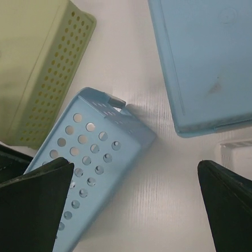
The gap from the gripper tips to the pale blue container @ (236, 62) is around 22.4 cm.
